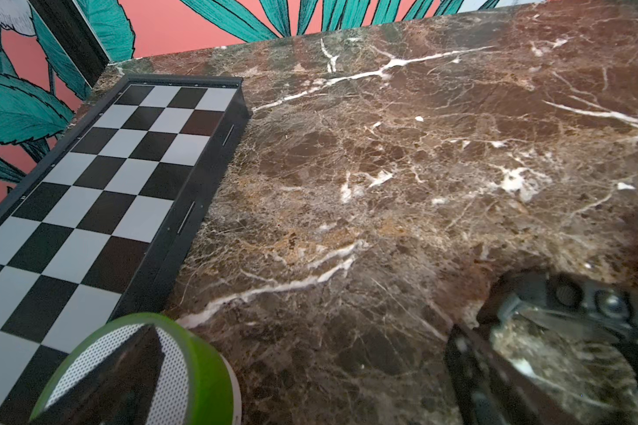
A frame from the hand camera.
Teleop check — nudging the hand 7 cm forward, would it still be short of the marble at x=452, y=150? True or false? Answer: true
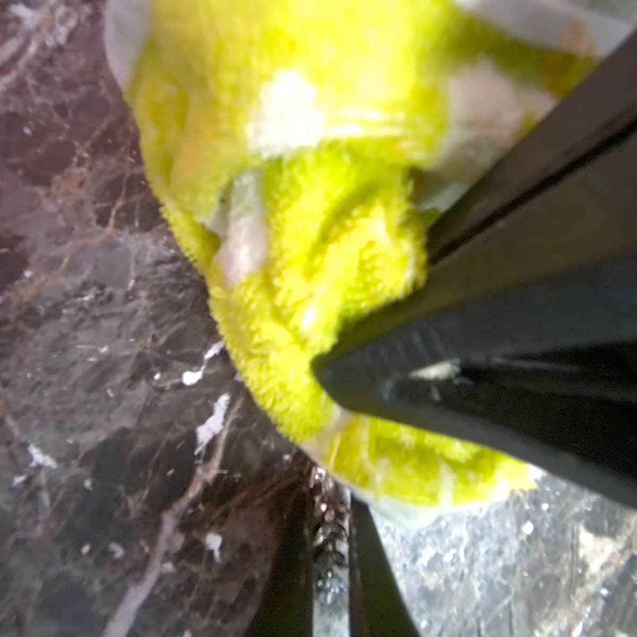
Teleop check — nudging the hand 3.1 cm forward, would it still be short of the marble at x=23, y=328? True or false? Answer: false
